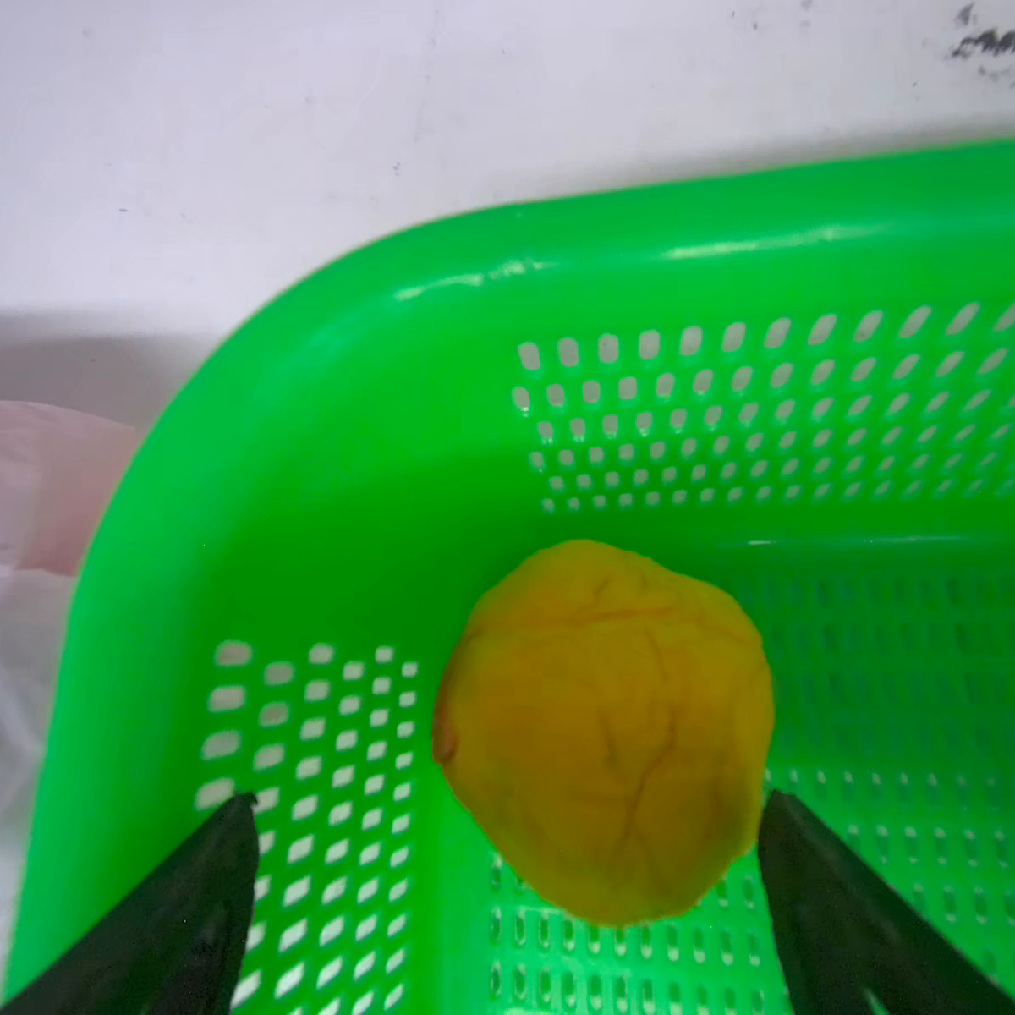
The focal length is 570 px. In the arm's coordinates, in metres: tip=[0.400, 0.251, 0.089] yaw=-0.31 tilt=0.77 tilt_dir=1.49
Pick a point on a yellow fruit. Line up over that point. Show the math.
Yellow fruit: at (602, 731)
Spot straight below the gripper: (515, 814)
Offset right in the image ≈ 0.017 m
Offset up in the image ≈ 0.014 m
Image right, in the arm's axes = (cos(yaw), sin(yaw)) = (cos(-0.31), sin(-0.31)) = (0.952, -0.305)
Image up, in the arm's axes = (-sin(yaw), cos(yaw)) = (0.305, 0.952)
Move = offset right · image right + offset up · image up = 0.017 · (0.952, -0.305) + 0.014 · (0.305, 0.952) = (0.020, 0.008) m
New position = tip + move = (0.400, 0.251) + (0.020, 0.008) = (0.420, 0.259) m
Length of the move = √(0.020² + 0.008²) = 0.022 m
Lined up to begin with (within 0.02 m)? 0.022 ≥ 0.02, so no
